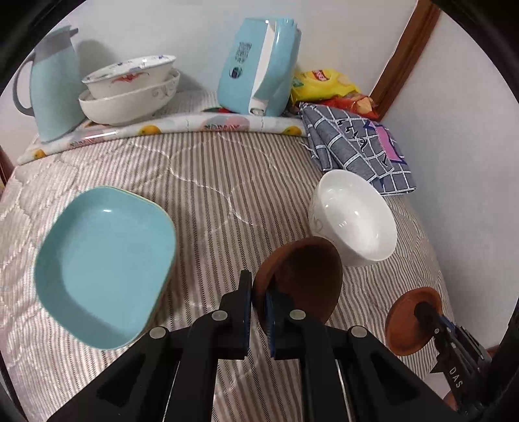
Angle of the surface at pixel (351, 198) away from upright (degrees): 47
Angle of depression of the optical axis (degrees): 53
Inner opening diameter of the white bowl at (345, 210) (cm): 11.6
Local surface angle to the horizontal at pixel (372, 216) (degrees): 50
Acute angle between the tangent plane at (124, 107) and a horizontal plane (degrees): 76
